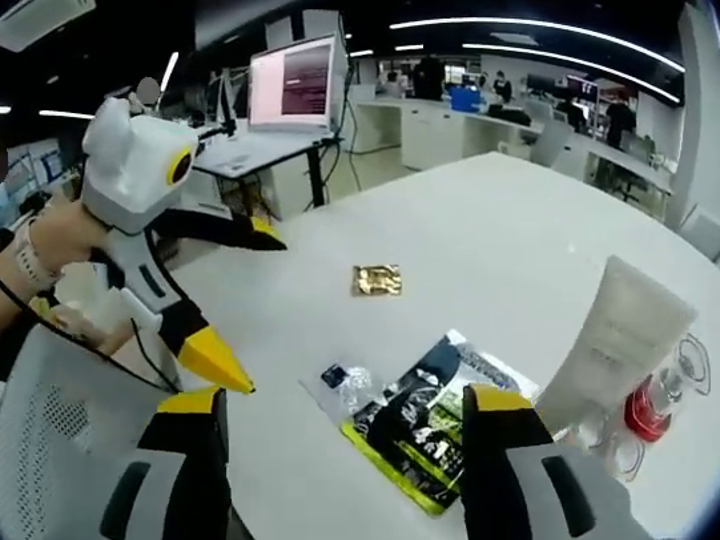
**How far is the spot at <176, 305> from me, looking through this camera (m)? Tell me briefly.**
Around 0.141 meters.

**How far is the spot at <371, 87> from me, looking through this camera (m)? Tell me briefly.**
Around 3.130 meters.

**How far is the spot at <241, 323> from me, looking through this camera (m)? Tell me briefly.**
Around 0.322 meters.

**How far is the spot at <316, 479> from me, looking through this camera (m)? Tell me briefly.**
Around 0.180 meters.

**How far is the spot at <473, 405> from me, looking through this camera (m)? Tell me briefly.**
Around 0.089 meters.

**How far is the spot at <446, 342> from me, looking through this camera (m)? Tell me briefly.**
Around 0.287 meters.

**is the camera less than 1.5 meters away from the spot at <288, 176>
(yes/no)**
no

